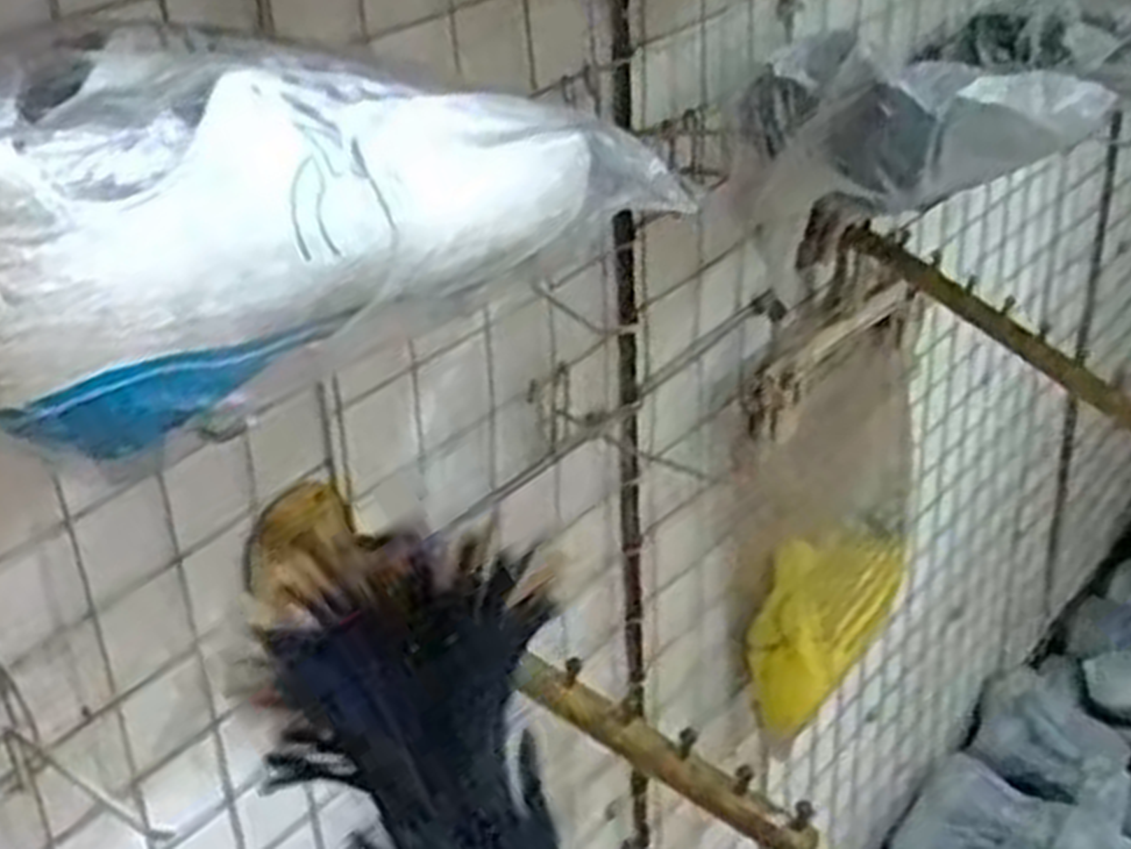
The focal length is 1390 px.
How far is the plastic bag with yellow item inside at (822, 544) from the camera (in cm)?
113.7
